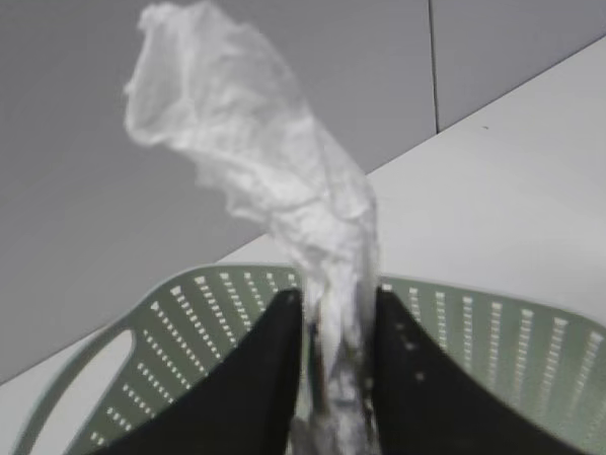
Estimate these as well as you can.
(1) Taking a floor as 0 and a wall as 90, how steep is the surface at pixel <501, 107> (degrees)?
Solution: 0
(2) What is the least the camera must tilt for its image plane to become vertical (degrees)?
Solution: 42
